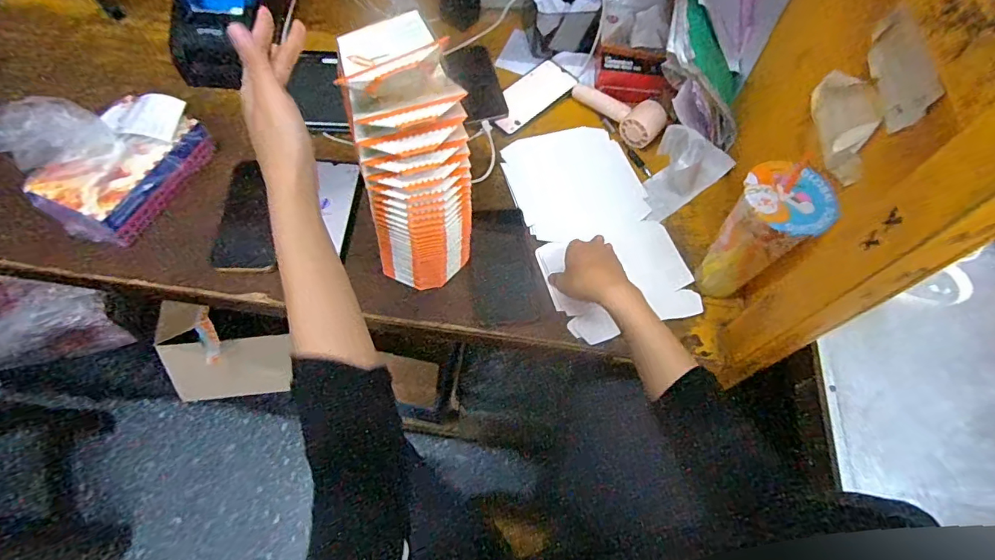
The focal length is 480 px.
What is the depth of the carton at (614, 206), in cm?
66.0
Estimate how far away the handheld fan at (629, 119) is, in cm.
71.7
